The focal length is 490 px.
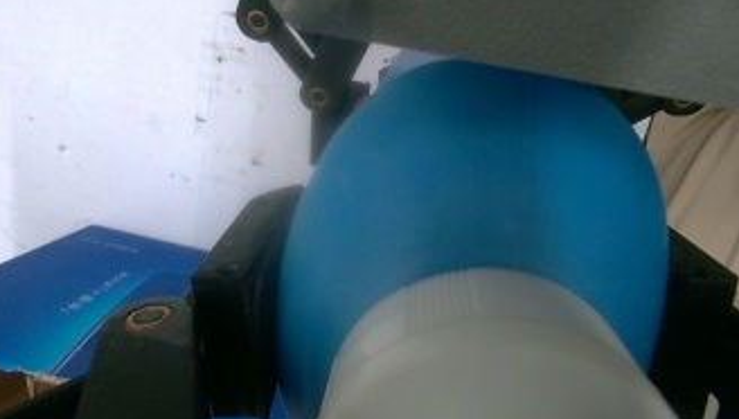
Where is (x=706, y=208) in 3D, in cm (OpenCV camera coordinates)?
(32.1, -0.1, 45.2)

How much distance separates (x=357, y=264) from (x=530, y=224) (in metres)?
0.025

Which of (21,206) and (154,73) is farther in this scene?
(21,206)

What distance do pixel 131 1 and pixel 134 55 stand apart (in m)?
0.037

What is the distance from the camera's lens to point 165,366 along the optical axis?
0.212 ft

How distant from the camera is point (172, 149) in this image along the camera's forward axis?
1.229ft

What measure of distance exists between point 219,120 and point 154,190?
0.081 meters

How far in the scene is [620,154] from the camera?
74mm

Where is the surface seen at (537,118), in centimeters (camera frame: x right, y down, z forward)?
(2.5, -1.4, 7.2)

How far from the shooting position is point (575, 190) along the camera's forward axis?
70 mm

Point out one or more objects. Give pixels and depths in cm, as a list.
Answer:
- blue bottle (474,199): 6.9 cm

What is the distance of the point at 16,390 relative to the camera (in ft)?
1.176

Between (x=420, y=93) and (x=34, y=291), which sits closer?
(x=420, y=93)

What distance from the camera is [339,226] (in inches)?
2.93

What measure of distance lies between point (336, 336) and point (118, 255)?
33.8 centimetres

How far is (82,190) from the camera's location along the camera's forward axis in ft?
1.304

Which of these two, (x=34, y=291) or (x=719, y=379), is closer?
(x=719, y=379)

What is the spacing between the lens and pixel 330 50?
0.114 metres
